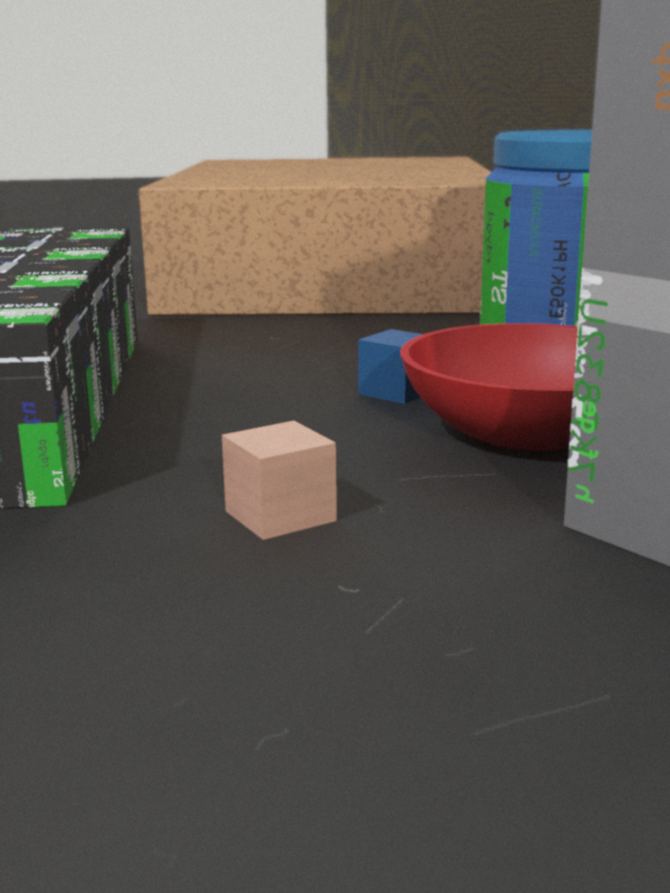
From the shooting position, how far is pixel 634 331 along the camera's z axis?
0.26m

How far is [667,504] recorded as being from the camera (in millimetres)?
267

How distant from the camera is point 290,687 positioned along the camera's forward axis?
219 millimetres

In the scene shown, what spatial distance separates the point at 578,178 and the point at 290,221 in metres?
0.19

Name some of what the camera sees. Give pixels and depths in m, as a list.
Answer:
- cube (385, 367): 0.417 m
- bowl (502, 365): 0.411 m

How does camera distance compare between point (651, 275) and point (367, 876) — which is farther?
point (651, 275)

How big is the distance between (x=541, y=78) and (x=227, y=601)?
4612mm

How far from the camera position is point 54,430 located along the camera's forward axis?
1.008 ft

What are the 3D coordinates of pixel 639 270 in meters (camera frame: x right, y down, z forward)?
(0.078, -0.045, 0.257)

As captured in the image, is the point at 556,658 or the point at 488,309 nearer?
the point at 556,658

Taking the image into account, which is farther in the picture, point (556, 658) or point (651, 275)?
point (651, 275)

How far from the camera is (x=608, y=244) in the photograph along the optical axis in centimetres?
26.3

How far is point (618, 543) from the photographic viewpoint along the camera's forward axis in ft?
0.93

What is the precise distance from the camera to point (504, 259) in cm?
45.5

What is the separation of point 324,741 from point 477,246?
411 mm

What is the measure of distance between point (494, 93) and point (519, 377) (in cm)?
462.3

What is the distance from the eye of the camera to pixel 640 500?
273 millimetres

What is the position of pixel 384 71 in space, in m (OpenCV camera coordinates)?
(0.259, -1.971, 5.255)
